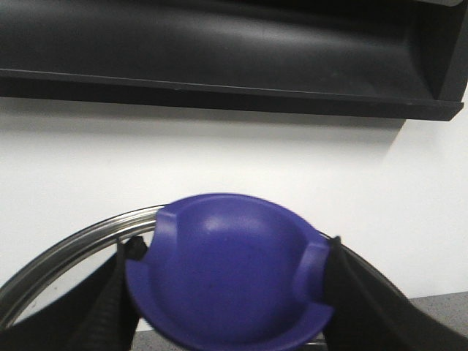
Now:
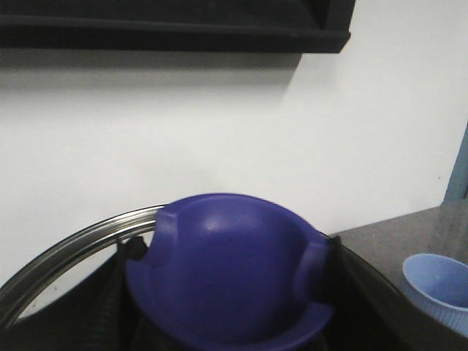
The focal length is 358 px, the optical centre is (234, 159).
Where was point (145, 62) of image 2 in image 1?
[266, 118]
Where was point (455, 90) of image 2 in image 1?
out of view
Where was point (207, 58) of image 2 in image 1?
[318, 117]
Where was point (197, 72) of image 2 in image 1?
[307, 129]
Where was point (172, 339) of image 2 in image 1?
on the gripper
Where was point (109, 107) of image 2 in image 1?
[230, 154]
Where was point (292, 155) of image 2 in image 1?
[388, 212]
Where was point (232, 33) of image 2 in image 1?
[352, 101]
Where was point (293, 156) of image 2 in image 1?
[388, 213]
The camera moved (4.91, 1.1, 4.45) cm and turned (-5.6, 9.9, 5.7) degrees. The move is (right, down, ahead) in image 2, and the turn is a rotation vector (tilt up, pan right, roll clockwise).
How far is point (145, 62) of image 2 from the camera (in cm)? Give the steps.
Same point in image 1: (266, 118)
Lens distortion: small
With the camera's turn undone = (266, 118) rotated by (5.6, -9.9, -5.7) degrees = (198, 82)
Shift in x = 198 - 145 = 53 px
Pixels from centre = 198 - 234 = -36 px
Depth = (focal length * move right - pixels from centre * move ahead) / shift = (358 * 4.91 - (-36) * 4.45) / 53 = (1757.78 - (-160.2)) / 53 = 1917.98 / 53 = 36.2 cm
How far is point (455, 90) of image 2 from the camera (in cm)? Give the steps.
Same point in image 1: out of view, so can't triangulate
Depth by eye ~ 60.5 cm
